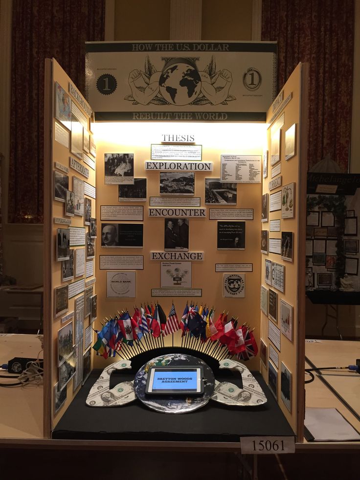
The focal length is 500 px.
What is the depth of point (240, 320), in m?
2.37
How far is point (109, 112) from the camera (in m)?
2.25
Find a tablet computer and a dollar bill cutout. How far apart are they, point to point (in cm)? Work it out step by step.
Tablet computer: at (175, 380), depth ≈ 205.0 cm
Dollar bill cutout: at (236, 392), depth ≈ 204.5 cm
Difference in the image plane ≈ 25.5 cm
Depth difference = 205.0 − 204.5 = 0.5 cm
Straight-line distance = √(difference in the image plane² + depth difference²) = √(25.5² + 0.5²) = 25.5 cm
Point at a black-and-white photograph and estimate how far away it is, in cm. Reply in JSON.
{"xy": [286, 386], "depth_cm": 187.9}
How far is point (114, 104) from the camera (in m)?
2.24
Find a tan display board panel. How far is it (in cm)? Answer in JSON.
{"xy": [295, 225], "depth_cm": 180.8}
